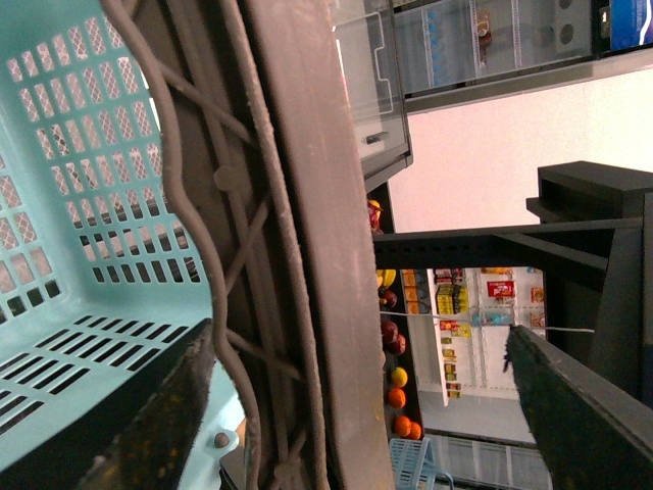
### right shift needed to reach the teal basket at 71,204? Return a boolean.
false

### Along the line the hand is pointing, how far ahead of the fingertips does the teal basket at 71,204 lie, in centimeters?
~20.9 cm

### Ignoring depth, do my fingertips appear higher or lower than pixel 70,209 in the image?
lower

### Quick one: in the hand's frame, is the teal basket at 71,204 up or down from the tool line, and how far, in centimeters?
down 5.7 cm

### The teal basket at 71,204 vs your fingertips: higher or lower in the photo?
higher

